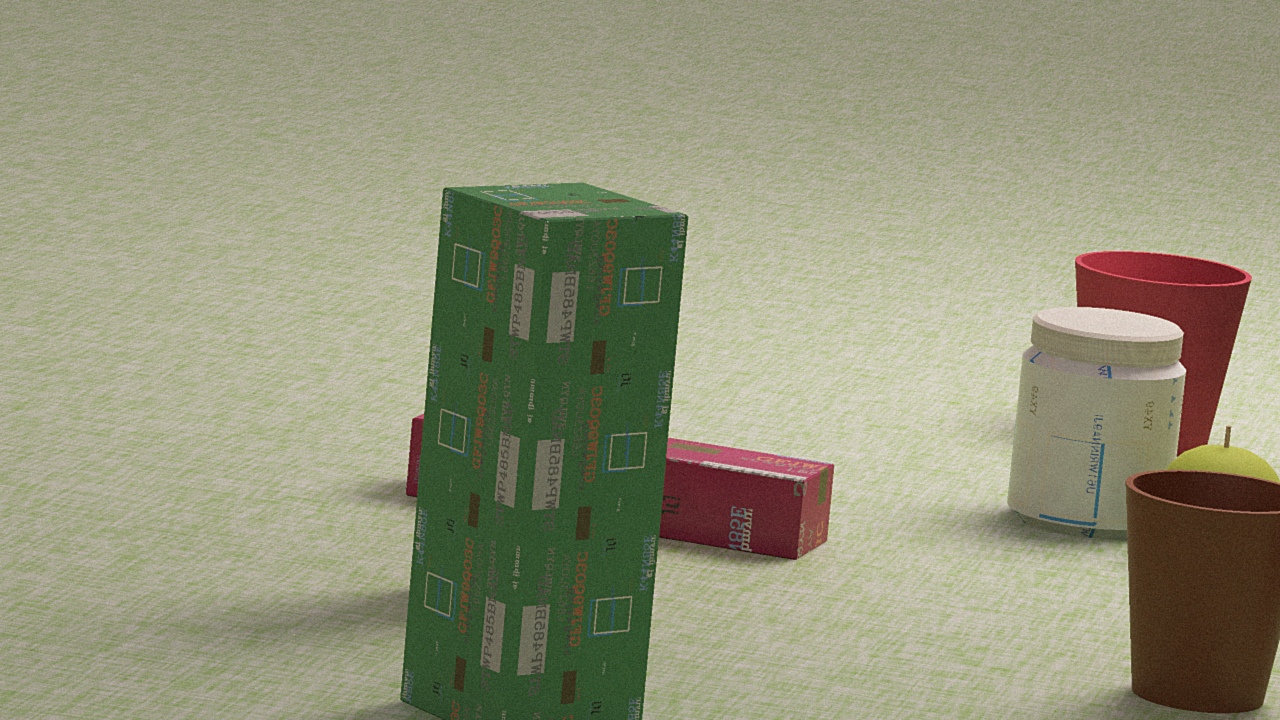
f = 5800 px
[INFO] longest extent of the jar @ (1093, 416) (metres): 0.1
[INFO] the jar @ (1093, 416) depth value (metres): 2.7
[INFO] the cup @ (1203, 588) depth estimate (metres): 2.4
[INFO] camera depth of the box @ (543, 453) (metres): 2.3
